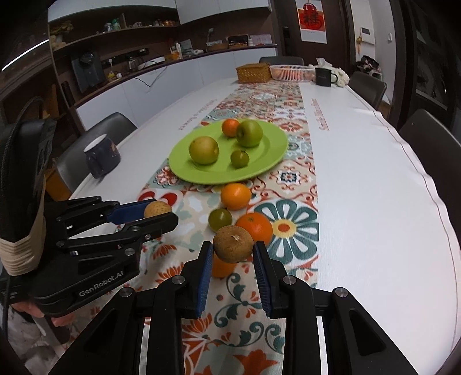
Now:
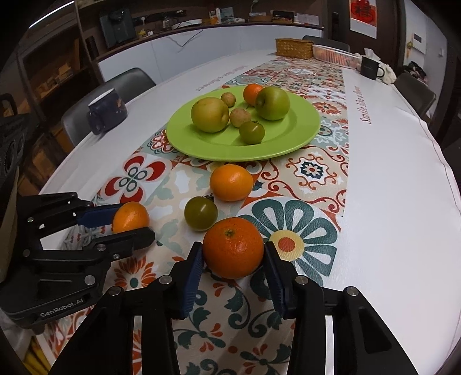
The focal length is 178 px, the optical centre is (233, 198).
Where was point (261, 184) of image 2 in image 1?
[255, 194]
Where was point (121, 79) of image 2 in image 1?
[104, 125]
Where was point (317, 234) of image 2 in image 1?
[302, 217]
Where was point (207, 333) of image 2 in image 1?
[248, 301]
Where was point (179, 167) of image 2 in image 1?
[189, 194]
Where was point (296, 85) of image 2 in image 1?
[263, 111]
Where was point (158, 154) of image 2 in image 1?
[166, 187]
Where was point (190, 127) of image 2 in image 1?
[189, 162]
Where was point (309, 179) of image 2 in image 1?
[288, 183]
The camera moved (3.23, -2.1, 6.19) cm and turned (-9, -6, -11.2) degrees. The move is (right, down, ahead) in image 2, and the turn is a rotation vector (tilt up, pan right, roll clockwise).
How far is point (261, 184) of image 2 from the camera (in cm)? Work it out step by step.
Match in image 1: (255, 194)
Lens distortion: small
With the camera's turn undone = (255, 194) rotated by (9, 6, 11.2) degrees = (278, 172)
Disparity in x = 278 − 261 = 17 px
Pixels from centre = 278 − 233 = 45 px
Depth = (focal length × move right − pixels from centre × move ahead) ÷ disparity = (178 × 3.23 − 45 × 6.19) ÷ 17 = (574.94 − 278.55) ÷ 17 = 296.39 ÷ 17 = 17.4 cm
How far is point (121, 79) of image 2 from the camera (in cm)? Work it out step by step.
Match in image 1: (104, 125)
Lens distortion: too large to triangulate
Depth by eye ≈ 43.2 cm
